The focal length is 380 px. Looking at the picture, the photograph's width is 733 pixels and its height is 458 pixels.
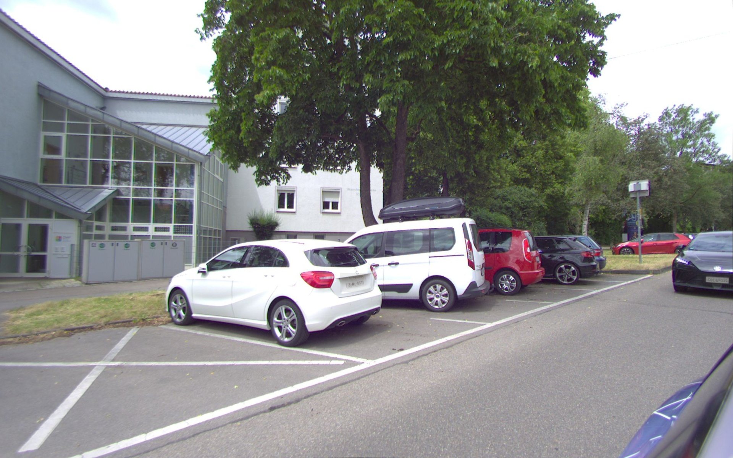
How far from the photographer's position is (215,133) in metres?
11.0

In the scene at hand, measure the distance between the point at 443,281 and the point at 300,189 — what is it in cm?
1707

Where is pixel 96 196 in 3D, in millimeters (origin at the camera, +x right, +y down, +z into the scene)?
(-10818, -1109, 15449)

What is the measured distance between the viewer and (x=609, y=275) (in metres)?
12.9

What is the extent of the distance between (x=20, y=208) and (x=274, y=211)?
1138 cm

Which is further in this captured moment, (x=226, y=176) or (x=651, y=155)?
(x=651, y=155)

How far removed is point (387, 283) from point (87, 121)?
634 inches

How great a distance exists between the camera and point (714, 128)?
4283 cm

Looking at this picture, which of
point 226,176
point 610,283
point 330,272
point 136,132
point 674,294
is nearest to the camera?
point 330,272

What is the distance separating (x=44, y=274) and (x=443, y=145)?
1636cm

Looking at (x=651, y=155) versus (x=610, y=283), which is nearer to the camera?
(x=610, y=283)

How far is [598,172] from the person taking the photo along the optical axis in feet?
56.8

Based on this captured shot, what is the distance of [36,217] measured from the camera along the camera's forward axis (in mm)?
14116

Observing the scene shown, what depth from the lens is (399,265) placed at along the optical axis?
773 cm

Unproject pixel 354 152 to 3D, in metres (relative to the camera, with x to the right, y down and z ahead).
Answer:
(-0.30, -2.88, 15.65)

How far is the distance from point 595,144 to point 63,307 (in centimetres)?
2040

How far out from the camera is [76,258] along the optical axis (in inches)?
560

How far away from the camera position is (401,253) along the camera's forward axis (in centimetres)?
771

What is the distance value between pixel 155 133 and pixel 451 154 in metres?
12.7

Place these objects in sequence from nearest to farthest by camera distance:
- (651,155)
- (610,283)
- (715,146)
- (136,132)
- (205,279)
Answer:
(205,279)
(610,283)
(136,132)
(651,155)
(715,146)

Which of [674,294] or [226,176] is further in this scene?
[226,176]

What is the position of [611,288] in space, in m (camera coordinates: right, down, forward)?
(6.32, 1.56, 9.57)

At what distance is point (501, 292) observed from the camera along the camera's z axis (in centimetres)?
942
